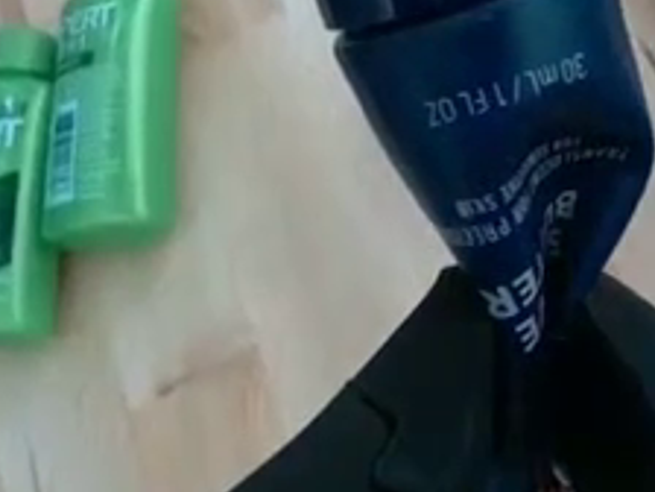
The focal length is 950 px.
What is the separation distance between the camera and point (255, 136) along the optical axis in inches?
11.34

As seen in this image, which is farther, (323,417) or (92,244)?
(92,244)

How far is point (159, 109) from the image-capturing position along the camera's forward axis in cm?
28.4

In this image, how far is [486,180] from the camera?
0.279ft

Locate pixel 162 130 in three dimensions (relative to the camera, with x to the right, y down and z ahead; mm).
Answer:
(-47, -34, 284)

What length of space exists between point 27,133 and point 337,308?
108mm

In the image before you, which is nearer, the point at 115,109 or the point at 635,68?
the point at 635,68

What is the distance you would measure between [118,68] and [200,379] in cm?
9.2

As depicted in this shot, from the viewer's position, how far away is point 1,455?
0.984 feet

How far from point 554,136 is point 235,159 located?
0.692ft

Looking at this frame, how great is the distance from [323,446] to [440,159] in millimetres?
29

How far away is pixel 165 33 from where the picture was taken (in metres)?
0.292

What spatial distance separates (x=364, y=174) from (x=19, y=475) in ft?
0.437

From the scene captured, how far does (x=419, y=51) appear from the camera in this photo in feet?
0.270

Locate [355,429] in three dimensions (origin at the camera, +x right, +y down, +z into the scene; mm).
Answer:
(2, 13, 72)

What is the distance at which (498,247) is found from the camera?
88 millimetres

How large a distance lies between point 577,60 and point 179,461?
0.705 ft

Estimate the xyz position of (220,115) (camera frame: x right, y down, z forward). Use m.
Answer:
(-0.032, -0.040, 0.295)

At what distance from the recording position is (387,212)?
0.866ft

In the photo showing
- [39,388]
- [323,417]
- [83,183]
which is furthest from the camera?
[39,388]

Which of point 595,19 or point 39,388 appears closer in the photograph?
point 595,19

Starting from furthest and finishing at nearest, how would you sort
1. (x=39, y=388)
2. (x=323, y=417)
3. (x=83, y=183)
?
(x=39, y=388) > (x=83, y=183) > (x=323, y=417)

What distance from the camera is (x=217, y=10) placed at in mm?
305
